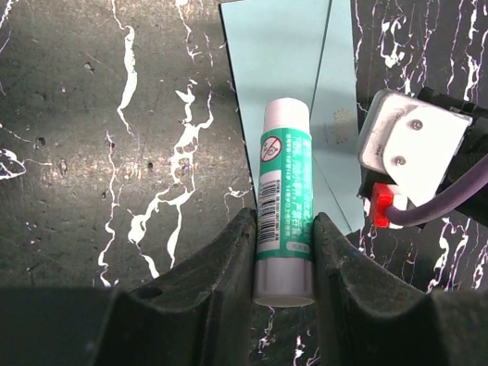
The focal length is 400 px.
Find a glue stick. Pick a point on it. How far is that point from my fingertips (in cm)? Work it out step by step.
Where the fingertips would meet: at (283, 217), depth ≈ 14.9 cm
Glue stick: at (284, 189), depth ≈ 13.3 cm
Ahead = object depth - fingertip depth = 13.3 - 14.9 = -1.6 cm
Right of the fingertips ≈ 0.1 cm
Down from the fingertips ≈ -1.1 cm
Total distance = √(ahead² + right² + down²) = √((-1.6)² + 0.1² + (-1.1)²) = 1.9 cm
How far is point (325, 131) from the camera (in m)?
0.34
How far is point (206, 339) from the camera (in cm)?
6.1
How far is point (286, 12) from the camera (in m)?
0.29
